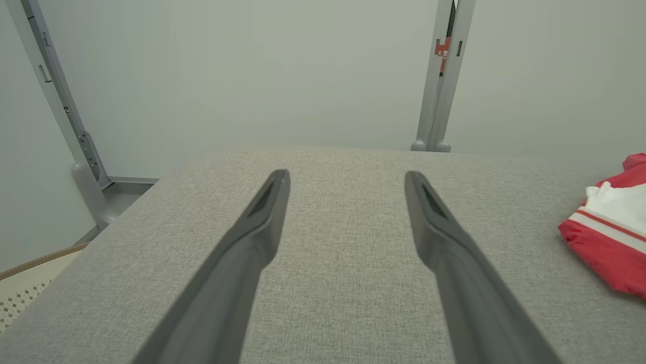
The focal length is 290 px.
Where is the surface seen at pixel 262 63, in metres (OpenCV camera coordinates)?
(-0.148, -0.292, 0.697)

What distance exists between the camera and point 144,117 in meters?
0.799

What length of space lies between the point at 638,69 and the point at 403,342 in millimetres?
909

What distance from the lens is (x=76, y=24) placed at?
67.6 cm

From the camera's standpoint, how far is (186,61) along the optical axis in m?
0.708

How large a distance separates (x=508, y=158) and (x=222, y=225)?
418 mm

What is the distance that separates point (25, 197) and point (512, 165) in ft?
2.823

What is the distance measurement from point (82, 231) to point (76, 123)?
35.9cm

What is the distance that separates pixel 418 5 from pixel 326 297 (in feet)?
2.108

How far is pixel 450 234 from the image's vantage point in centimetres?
7.6

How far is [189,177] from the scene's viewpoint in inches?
15.75

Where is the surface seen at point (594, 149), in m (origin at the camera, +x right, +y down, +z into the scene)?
(0.745, -0.087, 0.728)

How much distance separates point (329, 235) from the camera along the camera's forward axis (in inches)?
11.08

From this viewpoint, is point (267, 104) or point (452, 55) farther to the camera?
point (267, 104)

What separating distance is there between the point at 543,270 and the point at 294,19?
2.144 feet

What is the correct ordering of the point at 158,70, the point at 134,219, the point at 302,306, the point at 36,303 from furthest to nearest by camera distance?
the point at 158,70 > the point at 134,219 > the point at 36,303 > the point at 302,306

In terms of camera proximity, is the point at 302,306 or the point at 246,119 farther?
the point at 246,119

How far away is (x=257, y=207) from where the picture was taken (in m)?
0.091

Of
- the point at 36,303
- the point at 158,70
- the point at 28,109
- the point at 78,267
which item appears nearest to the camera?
the point at 36,303

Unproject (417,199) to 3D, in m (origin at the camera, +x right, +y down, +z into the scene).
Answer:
(0.030, 0.005, 0.090)

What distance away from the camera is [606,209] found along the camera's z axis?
241 millimetres

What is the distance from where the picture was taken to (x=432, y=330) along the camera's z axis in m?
0.203

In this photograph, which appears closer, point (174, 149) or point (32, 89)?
point (32, 89)
